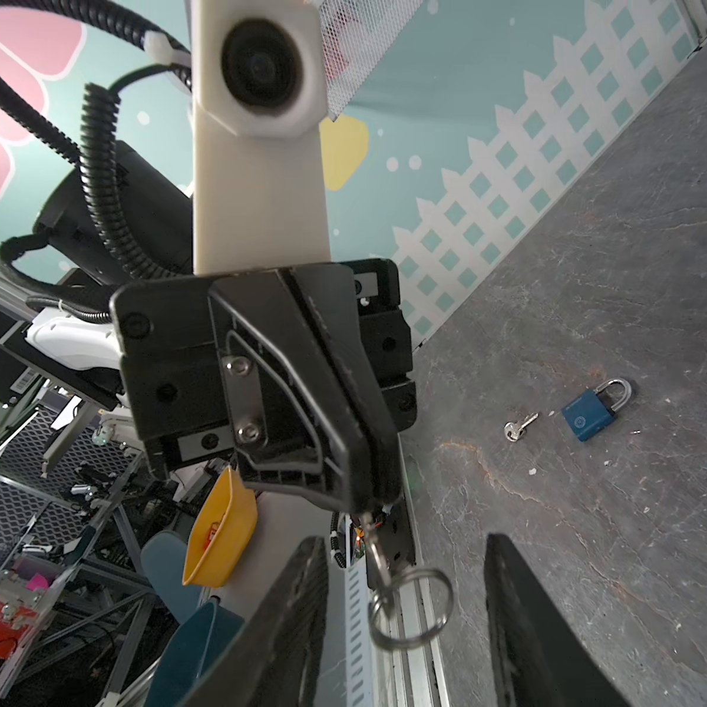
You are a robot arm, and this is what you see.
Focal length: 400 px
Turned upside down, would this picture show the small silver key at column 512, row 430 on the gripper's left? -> Yes
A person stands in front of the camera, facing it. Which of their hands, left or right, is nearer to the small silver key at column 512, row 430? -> Left
